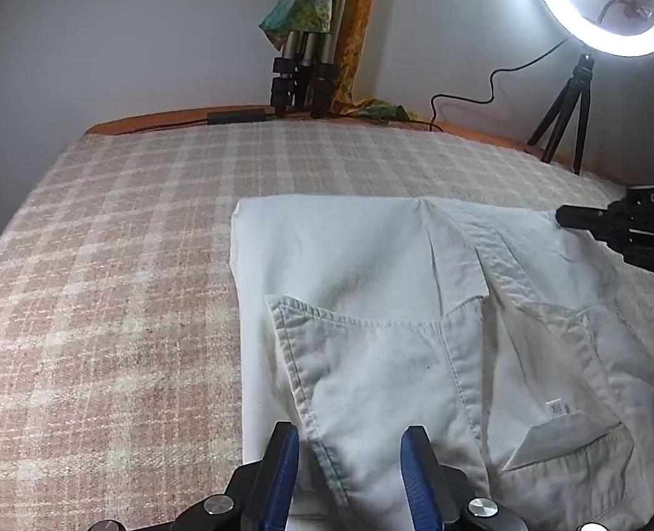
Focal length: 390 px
Answer this for the image: point x=461, y=276 closer to the camera than the white shirt located at x=403, y=337?
no
How far does point x=297, y=186 sit from the checked bedspread located at x=90, y=337, in cm?
19.9
What's nearer the camera in this picture, the tripod located at x=583, y=86 or the checked bedspread located at x=90, y=337?
checked bedspread
Find which of point x=84, y=71 and point x=82, y=427 lies farther from the camera.
point x=84, y=71
